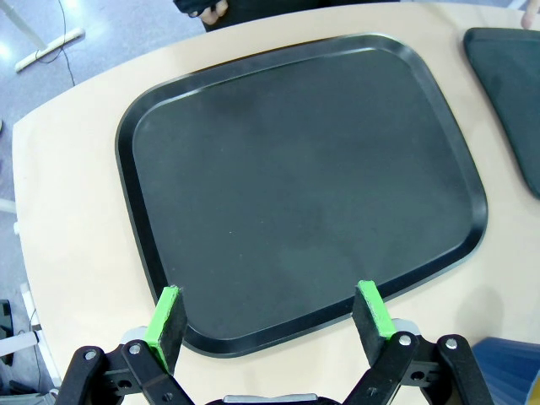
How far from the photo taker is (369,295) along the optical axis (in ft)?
0.391

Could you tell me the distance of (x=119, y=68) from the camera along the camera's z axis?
0.291 m

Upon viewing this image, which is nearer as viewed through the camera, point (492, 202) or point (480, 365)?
point (480, 365)

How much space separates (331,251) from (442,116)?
19.5cm

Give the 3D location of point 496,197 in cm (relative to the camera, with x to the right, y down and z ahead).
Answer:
(26.5, -1.1, 28.7)

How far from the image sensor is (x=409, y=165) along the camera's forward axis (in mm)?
282

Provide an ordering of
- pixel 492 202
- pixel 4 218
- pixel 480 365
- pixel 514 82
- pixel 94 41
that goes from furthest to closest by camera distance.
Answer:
pixel 94 41, pixel 4 218, pixel 514 82, pixel 492 202, pixel 480 365

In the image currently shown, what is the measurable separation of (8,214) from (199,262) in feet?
4.641

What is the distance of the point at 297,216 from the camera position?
10.65 inches

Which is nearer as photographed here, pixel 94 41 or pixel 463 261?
pixel 463 261

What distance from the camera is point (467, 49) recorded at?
1.005 ft

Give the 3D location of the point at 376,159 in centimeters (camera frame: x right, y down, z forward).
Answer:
(10.4, -4.6, 28.2)

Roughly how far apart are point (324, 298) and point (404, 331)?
6.64 inches

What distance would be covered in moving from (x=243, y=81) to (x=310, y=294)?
21.5 cm

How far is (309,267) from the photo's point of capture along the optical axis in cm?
26.4

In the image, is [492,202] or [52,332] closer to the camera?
[52,332]

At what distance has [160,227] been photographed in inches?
10.42

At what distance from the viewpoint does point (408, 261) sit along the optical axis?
0.268 metres

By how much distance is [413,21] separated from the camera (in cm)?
31.9

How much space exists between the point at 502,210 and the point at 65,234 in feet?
1.585

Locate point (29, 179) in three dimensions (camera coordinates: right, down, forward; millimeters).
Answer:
(-272, -32, 269)

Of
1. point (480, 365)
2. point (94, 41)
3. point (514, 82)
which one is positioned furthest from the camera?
point (94, 41)

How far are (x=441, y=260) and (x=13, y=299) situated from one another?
1.592m
